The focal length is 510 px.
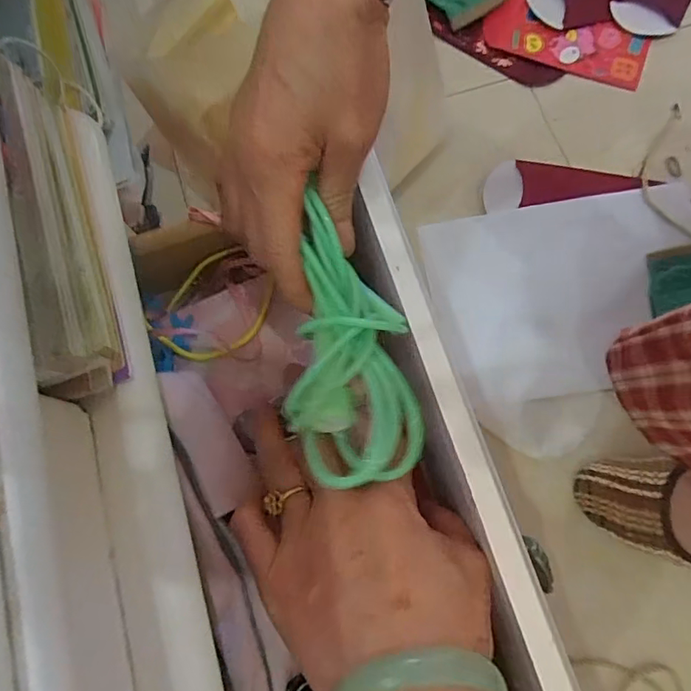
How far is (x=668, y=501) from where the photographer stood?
0.444 m

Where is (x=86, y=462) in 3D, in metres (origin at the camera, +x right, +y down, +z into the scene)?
(-0.104, 0.047, 0.206)

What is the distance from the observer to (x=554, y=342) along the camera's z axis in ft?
1.712

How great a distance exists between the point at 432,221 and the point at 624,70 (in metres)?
0.309

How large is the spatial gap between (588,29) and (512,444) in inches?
20.23

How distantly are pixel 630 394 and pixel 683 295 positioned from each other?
0.634ft

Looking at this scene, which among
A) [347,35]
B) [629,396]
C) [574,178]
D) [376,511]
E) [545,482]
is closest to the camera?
[347,35]

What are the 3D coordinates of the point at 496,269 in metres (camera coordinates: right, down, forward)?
(0.160, -0.080, 0.540)

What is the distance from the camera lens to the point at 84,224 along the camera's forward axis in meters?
0.219

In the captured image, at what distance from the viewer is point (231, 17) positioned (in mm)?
376

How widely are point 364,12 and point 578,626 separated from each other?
1.634ft

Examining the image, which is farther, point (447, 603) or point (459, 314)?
point (459, 314)

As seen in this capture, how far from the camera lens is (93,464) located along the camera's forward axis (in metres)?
0.207

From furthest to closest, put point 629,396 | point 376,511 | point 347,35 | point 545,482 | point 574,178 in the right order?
point 574,178 > point 545,482 > point 629,396 > point 376,511 > point 347,35

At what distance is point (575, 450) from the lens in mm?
494

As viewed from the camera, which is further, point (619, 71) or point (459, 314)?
point (619, 71)

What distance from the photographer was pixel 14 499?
9.4 cm

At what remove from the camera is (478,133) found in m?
0.605

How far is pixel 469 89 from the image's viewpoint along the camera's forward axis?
60.9 centimetres

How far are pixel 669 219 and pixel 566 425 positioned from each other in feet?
0.833

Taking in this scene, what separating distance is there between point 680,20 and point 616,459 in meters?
0.545

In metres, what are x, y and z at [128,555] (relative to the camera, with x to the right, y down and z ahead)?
(-0.086, 0.083, 0.201)
